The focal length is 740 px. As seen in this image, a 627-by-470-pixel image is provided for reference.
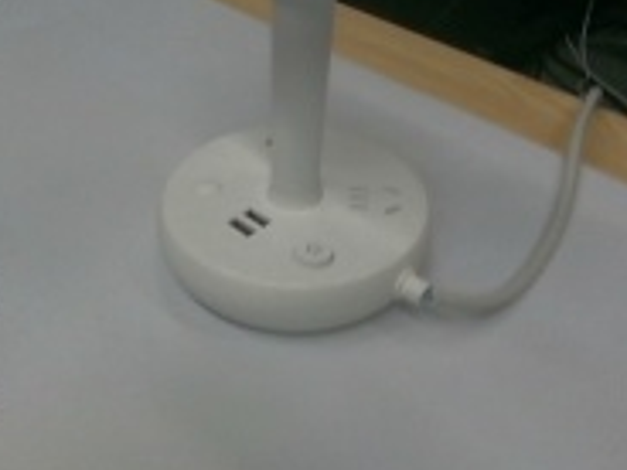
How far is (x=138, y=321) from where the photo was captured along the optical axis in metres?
0.302

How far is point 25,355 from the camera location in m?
0.285

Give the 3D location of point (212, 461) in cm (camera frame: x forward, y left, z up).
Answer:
(25.5, 3.5, -7.9)

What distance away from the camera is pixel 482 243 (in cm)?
35.0

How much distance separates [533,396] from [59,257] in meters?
0.208

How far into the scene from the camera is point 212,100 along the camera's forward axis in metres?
0.437

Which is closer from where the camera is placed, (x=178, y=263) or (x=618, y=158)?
(x=178, y=263)

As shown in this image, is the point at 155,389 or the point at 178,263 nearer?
the point at 155,389

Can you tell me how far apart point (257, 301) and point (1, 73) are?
0.894 ft

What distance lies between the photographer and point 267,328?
0.969ft

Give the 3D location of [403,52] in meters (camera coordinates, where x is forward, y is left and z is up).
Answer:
(0.536, -0.064, 0.130)

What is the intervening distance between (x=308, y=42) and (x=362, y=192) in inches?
3.21

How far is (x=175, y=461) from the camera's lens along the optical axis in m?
0.254

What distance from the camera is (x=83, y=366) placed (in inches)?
11.13

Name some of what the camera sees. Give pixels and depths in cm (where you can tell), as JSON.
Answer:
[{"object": "white desk lamp", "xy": [301, 49], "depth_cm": 26.7}, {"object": "white cord", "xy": [540, 260]}]

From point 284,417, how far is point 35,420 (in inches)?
3.57

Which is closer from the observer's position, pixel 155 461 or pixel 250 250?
pixel 155 461

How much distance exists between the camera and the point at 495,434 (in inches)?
10.65
